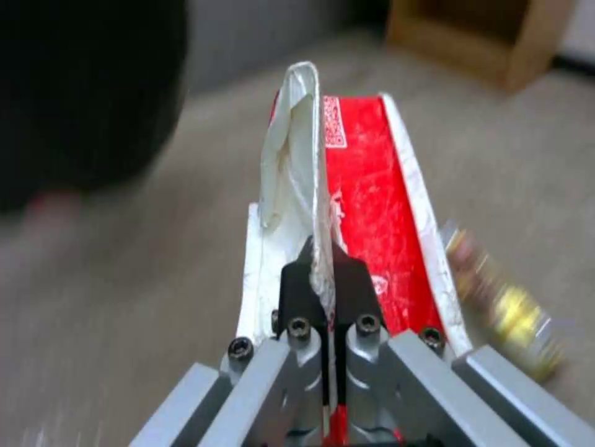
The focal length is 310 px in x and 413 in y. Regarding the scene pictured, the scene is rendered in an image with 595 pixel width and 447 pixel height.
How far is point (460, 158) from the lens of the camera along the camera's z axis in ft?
2.092

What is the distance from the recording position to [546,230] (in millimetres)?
492

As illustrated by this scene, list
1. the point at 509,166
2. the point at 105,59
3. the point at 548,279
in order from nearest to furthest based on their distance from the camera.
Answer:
the point at 105,59
the point at 548,279
the point at 509,166

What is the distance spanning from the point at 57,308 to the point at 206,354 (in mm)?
198

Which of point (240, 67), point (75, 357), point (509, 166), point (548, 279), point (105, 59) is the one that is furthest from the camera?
point (240, 67)

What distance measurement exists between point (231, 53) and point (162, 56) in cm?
63.1

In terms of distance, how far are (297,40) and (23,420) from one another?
0.896 meters

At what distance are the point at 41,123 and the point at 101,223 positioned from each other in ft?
1.174

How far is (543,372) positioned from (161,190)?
0.568 metres

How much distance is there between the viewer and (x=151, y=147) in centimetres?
21.1

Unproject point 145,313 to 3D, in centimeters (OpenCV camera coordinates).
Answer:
(-18.5, 8.6, 37.3)

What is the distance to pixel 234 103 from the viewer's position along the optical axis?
79.2cm

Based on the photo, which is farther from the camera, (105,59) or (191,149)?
(191,149)

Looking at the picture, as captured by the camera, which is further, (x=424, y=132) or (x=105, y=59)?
(x=424, y=132)

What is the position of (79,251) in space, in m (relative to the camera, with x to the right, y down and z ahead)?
(-0.314, 0.033, 0.438)

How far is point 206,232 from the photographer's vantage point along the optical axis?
1.548 ft

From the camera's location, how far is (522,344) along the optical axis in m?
0.331

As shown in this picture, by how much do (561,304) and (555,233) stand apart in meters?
0.134

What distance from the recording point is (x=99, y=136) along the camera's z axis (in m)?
0.186

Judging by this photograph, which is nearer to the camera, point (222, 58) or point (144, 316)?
point (144, 316)

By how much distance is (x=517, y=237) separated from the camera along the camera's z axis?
47.9cm

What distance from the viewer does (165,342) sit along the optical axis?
348 mm

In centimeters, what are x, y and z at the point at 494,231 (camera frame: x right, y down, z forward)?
(31.7, 1.4, 48.7)
